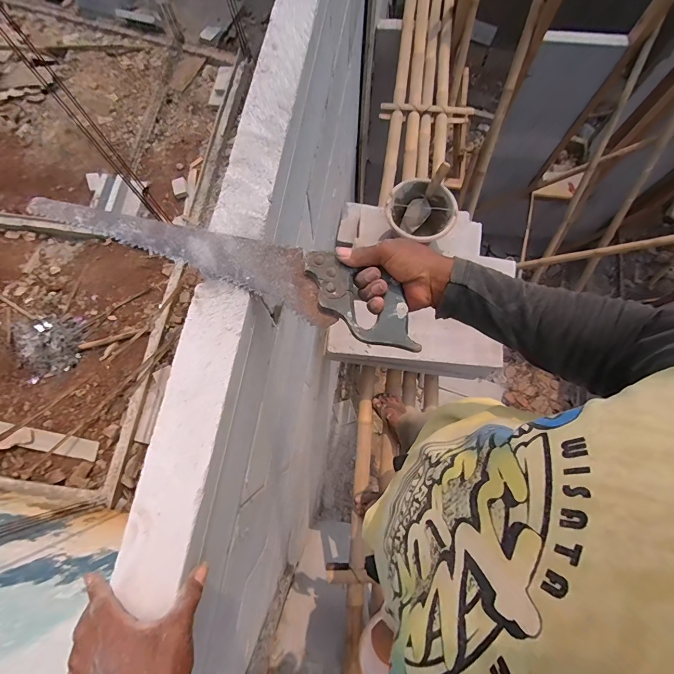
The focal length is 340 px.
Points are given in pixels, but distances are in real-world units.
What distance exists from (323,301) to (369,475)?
112.9cm

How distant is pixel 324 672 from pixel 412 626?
148.7 centimetres

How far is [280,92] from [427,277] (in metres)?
0.38

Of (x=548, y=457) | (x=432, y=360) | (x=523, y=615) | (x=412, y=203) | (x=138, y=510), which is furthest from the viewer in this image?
(x=412, y=203)

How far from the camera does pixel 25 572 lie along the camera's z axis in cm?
198.0

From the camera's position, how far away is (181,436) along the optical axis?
0.40m

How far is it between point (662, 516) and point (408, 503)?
8.94 inches

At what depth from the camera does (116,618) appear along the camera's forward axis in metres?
0.33

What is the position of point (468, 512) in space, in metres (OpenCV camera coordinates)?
(0.091, 0.122, 0.239)

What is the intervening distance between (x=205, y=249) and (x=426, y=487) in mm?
358

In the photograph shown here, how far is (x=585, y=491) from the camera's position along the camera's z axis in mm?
173

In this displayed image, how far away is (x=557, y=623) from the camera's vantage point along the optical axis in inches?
5.98

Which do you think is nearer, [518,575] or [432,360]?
[518,575]

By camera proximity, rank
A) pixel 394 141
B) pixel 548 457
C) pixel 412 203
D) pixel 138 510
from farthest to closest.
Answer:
1. pixel 394 141
2. pixel 412 203
3. pixel 138 510
4. pixel 548 457

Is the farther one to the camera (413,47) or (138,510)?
(413,47)

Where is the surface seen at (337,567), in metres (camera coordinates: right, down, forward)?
(0.001, 0.871, 1.302)

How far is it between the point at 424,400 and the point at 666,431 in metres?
1.30

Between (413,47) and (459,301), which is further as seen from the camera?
(413,47)

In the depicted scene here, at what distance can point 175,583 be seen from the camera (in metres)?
0.36

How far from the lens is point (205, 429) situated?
1.307 ft

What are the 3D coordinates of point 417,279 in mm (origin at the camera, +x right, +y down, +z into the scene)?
(89, -64, 381)

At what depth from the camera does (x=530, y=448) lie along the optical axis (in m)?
0.22

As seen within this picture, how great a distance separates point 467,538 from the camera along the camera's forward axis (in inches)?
8.83
